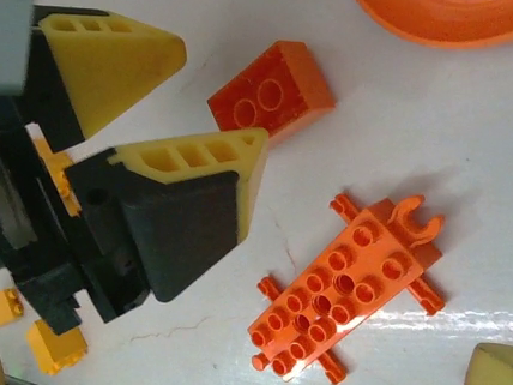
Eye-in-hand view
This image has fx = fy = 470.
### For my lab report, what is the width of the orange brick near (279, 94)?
Around 0.033 m, I'd say.

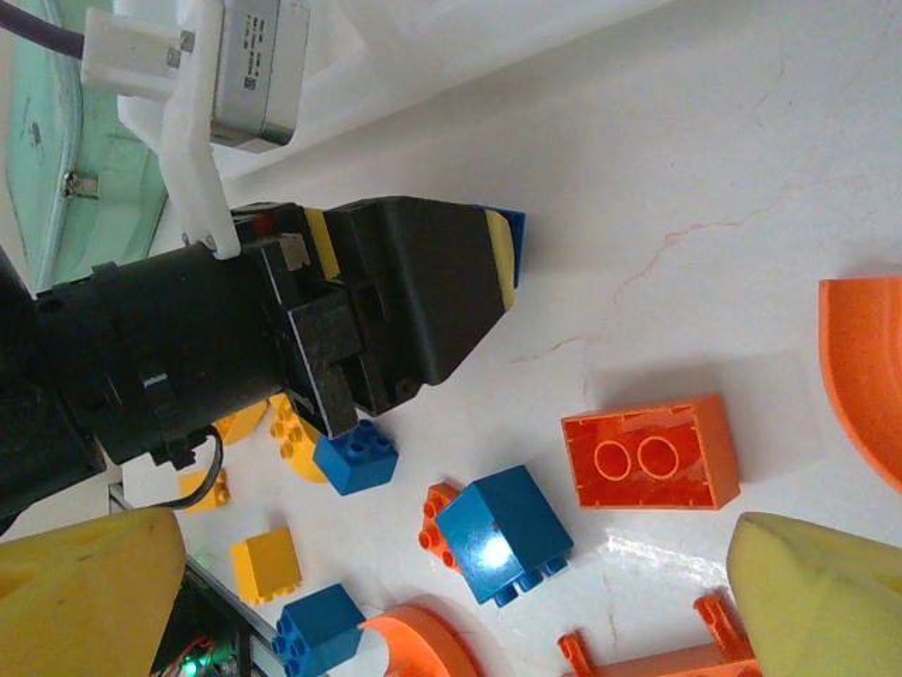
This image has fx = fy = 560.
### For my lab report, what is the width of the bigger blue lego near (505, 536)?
Around 0.043 m, I'd say.

